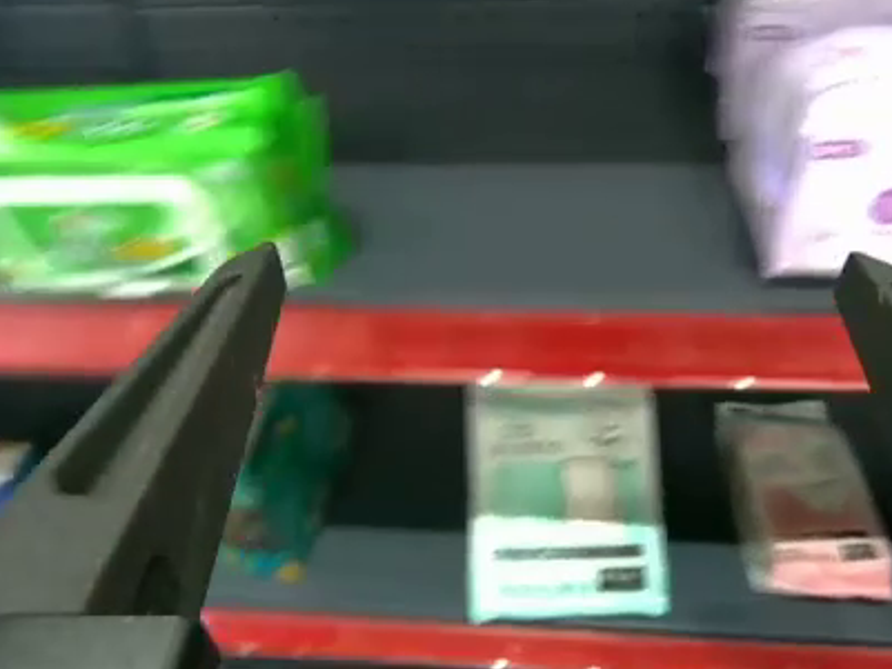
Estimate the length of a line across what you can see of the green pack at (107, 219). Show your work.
Actual span ≈ 10.8 cm
Edges: (100, 85), (112, 293)
Apparent span = √((112 - 100)² + (293 - 85)²) = 208 px
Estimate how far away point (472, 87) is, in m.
0.560
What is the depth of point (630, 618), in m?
0.639
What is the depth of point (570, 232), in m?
0.426
